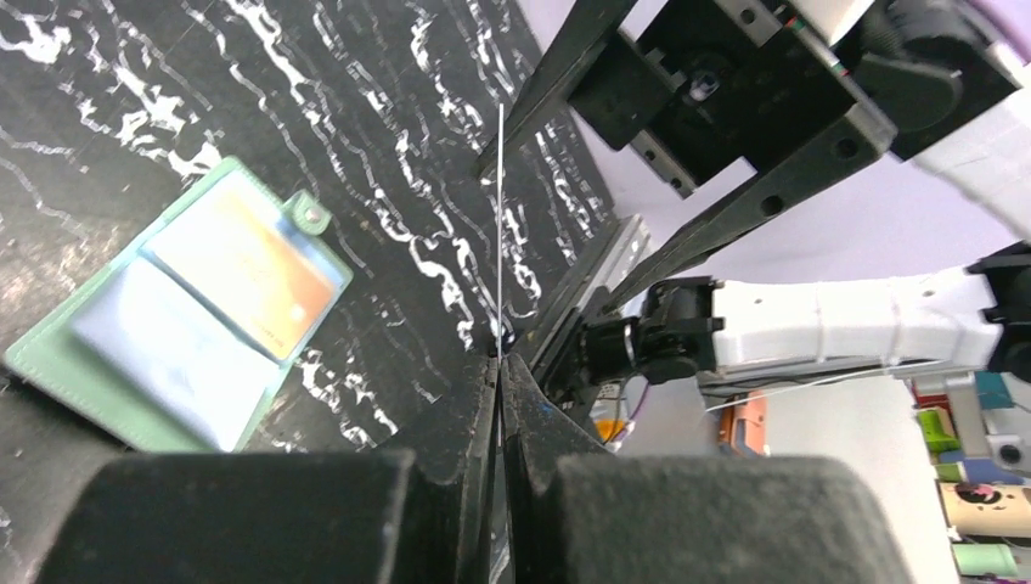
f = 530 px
Could you tell me whether the card holder seen at column 73, row 355 would fit into a gap 20 cm wide? Yes or no?

Yes

What's the biggest dimension of the card holder seen at column 73, row 355?

15.9 cm

What depth does the camera see the card holder seen at column 73, row 355 at?

21.7 cm

